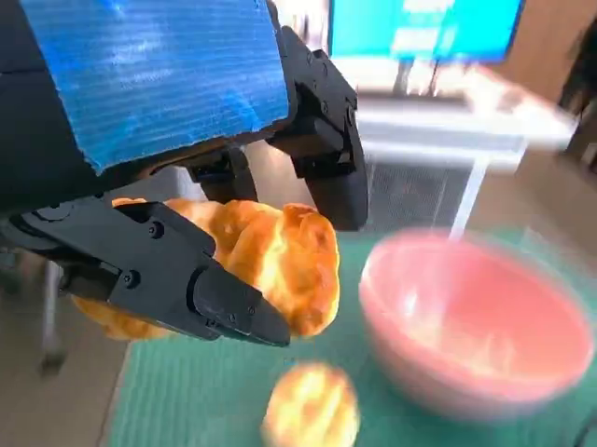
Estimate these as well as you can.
what is distance of the point at (141,276) to the camera
Roughly 8.2 centimetres.

Please report how much more distance separates the camera from the point at (317,341) than from the point at (284,434).
Roughly 11.8 centimetres.

Work out how far the point at (14,65) is from the camera's viewpoint.
Roughly 4.8 centimetres.

How far does the point at (482,331) lie from the point of view of this shot?
Roughly 40.2 centimetres.

What is the distance between the camera and the point at (105,217)?
Roughly 7.5 centimetres.

please estimate depth for the point at (347,418)
Roughly 29.2 centimetres.

How far from the point at (347,418) is the point at (284,434)?
Roughly 5.3 centimetres.

